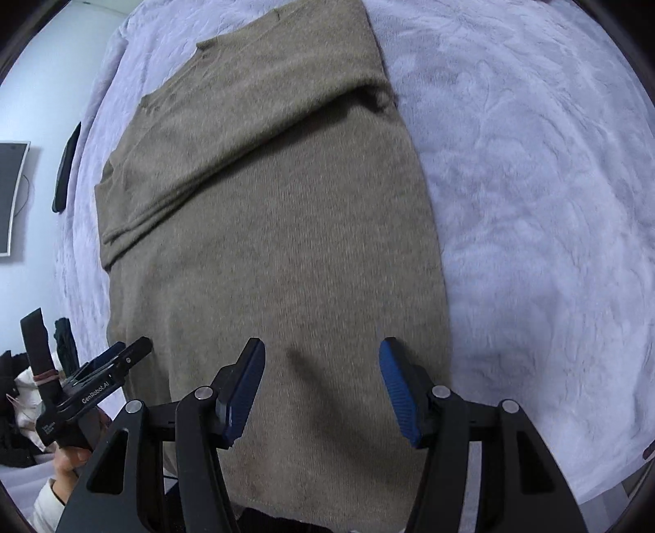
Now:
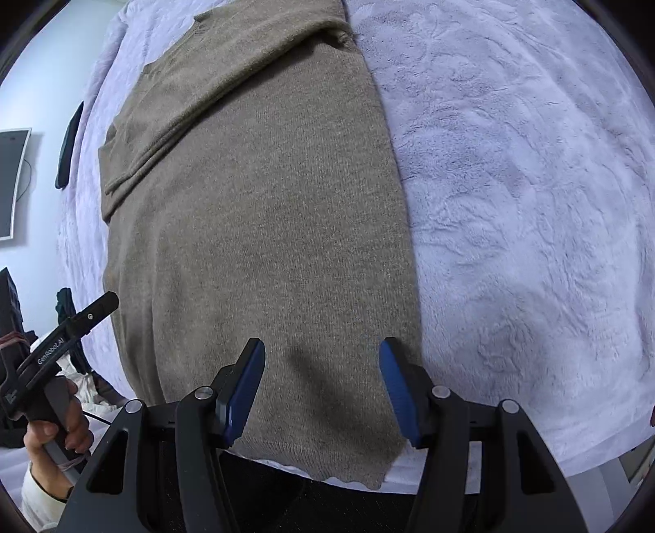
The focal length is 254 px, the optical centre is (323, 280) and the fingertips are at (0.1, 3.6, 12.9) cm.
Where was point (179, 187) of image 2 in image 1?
[188, 264]
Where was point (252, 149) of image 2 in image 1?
[276, 241]
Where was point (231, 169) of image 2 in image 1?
[252, 262]
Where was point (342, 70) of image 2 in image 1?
[385, 150]
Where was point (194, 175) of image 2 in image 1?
[206, 255]
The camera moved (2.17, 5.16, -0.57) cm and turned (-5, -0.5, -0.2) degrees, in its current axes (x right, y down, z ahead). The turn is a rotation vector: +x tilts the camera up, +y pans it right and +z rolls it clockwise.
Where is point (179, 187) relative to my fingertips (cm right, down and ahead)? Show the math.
Same point in image 1: (188, 264)
Lens distortion: too large to triangulate
Estimated depth ≈ 18.2 cm
Right of the camera ≈ -12.4 cm
Down from the camera ≈ -8.0 cm
Offset = (right, down, depth) - fingertips = (-12.4, -8.0, 18.2) - (0.1, 3.6, 12.9) = (-12.5, -11.6, 5.3) cm
Between the fingers? no
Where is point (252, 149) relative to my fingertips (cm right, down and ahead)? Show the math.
Same point in image 1: (276, 241)
Lens distortion: too large to triangulate
Estimated depth ≈ 14.8 cm
Right of the camera ≈ -4.7 cm
Down from the camera ≈ -8.8 cm
Offset = (right, down, depth) - fingertips = (-4.7, -8.8, 14.8) - (0.1, 3.6, 12.9) = (-4.8, -12.4, 1.9) cm
Between the fingers? no
